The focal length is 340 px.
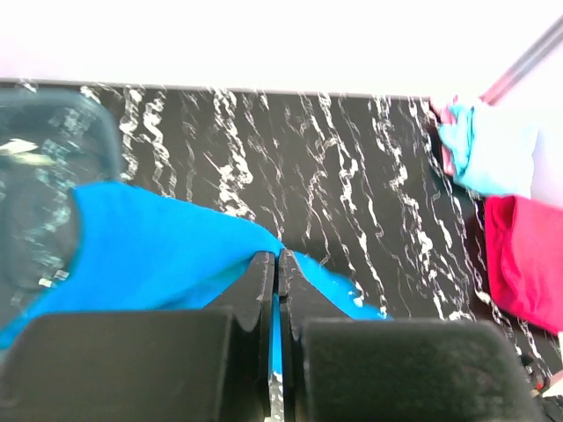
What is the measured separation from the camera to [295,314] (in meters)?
0.077

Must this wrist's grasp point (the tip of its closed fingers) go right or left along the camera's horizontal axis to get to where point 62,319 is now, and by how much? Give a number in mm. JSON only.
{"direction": "left", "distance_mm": 20}

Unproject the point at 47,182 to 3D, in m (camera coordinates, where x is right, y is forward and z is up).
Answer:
(-0.355, 0.512, 0.048)

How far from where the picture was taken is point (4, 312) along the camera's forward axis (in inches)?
16.78

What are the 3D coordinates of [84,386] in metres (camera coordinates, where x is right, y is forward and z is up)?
(-0.018, 0.030, -0.015)

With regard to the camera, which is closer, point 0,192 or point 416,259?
point 0,192

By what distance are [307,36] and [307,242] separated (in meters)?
0.360

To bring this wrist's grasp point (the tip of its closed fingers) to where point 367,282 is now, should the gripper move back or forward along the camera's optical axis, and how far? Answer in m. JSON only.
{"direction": "forward", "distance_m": 0.413}

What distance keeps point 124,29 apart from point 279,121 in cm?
29.9

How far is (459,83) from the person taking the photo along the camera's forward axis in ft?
2.573

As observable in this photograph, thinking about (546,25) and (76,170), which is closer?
(76,170)

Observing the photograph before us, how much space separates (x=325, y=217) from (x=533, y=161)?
0.502 metres

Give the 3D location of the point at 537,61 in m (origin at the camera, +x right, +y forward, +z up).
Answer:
(0.537, 0.717, 0.324)

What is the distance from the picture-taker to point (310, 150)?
0.659m

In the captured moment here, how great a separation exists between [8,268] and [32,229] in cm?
5.9

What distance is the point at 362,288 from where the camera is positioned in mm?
556

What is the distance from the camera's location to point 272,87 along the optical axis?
69.8 cm

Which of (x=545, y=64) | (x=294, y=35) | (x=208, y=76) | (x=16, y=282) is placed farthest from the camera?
(x=545, y=64)

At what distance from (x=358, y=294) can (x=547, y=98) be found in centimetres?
58.7

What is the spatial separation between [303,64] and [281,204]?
0.922 ft

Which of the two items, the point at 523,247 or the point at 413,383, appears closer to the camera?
the point at 413,383

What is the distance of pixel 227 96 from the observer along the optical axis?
67.1 cm

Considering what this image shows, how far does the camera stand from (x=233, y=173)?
59.5 centimetres

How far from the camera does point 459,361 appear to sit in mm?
31

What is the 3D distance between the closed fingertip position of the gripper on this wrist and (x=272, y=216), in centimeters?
42.7

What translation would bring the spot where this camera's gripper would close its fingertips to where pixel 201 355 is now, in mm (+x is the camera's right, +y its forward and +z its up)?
(-6, -117, 6)

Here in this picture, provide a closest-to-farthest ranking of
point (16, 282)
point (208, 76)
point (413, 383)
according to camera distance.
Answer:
point (413, 383) → point (16, 282) → point (208, 76)
